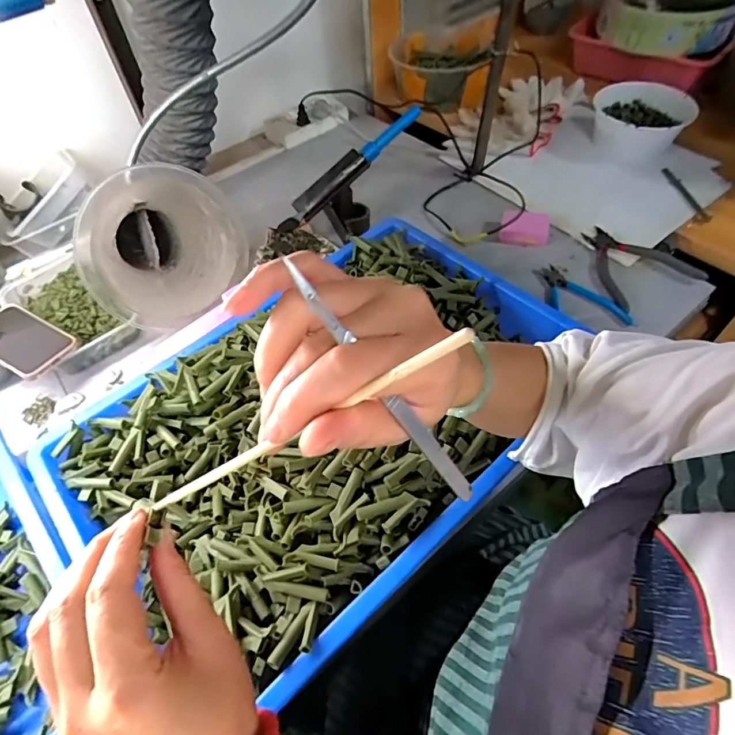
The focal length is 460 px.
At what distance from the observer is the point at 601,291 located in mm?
661

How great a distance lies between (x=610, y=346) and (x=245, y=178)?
0.857 meters

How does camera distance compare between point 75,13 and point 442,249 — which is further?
point 75,13

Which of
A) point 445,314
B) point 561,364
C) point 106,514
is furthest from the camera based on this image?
point 445,314

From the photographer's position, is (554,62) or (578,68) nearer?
(578,68)

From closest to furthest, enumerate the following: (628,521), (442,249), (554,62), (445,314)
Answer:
1. (628,521)
2. (445,314)
3. (442,249)
4. (554,62)

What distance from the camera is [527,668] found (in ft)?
0.814

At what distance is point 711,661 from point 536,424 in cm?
19.6

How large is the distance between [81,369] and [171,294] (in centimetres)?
16.6

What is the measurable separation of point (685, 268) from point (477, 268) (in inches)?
12.89

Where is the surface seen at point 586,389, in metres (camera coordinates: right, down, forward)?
(0.164, 0.016, 0.342)

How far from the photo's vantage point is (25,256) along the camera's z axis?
0.810 m

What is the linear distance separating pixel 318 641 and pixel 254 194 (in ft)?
2.659

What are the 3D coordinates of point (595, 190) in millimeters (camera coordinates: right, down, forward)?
(414, -320, 826)

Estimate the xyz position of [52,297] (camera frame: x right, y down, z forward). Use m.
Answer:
(-0.493, -0.109, 0.713)

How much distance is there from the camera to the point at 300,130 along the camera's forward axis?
1.001 m

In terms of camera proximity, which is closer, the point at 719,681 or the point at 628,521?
the point at 719,681

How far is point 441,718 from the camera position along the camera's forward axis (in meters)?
0.345

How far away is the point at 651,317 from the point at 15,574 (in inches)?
32.59

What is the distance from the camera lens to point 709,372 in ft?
0.909

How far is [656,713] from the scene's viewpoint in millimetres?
201

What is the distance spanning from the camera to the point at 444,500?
43.3 centimetres

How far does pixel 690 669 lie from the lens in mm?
203
